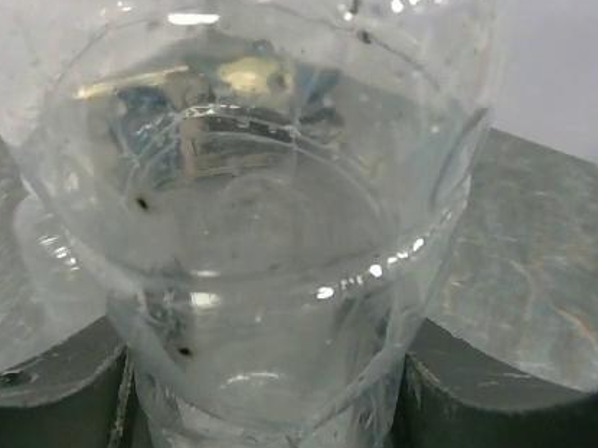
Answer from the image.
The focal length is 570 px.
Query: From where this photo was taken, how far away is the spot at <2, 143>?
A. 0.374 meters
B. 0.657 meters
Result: B
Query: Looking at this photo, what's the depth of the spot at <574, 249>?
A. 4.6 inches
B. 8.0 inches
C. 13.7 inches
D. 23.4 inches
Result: D
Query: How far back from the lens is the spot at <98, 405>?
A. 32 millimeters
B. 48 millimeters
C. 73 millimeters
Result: C
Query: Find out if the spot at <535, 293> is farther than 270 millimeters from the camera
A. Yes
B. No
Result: A
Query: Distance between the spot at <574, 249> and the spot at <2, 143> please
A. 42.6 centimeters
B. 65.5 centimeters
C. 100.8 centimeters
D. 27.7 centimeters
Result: B
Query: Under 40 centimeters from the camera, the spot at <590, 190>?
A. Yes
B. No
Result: B
